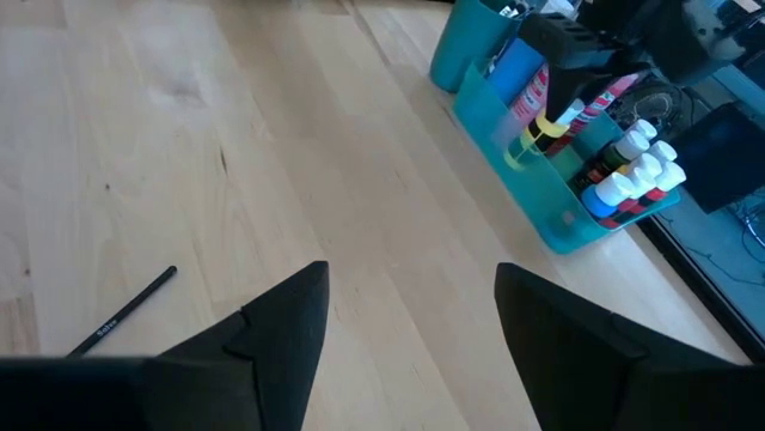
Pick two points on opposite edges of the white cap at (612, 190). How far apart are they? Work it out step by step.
Real size ≈ 3.0 cm
Endpoints: (601, 199), (628, 179)
Size in pixels = √((628 - 601)² + (199 - 179)²) = 34 px
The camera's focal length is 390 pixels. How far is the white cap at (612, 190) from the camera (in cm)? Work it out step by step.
Depth = focal length × real size / size in pixels = 390 × 3.0 / 34 = 34.4 cm
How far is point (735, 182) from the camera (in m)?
2.226
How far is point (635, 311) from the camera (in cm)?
42.4
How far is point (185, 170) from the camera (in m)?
0.323
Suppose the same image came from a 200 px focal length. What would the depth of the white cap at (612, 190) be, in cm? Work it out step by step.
Depth = focal length × real size / size in pixels = 200 × 3.0 / 34 = 17.6 cm
